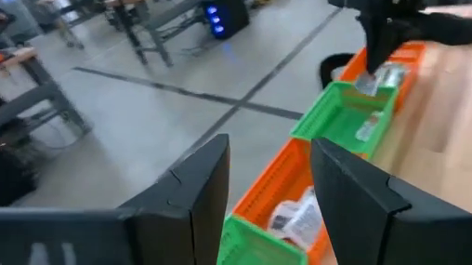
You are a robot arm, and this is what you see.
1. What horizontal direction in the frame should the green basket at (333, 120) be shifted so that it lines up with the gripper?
left
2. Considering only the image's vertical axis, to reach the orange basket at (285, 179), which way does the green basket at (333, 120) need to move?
down
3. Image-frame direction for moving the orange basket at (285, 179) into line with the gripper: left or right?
left
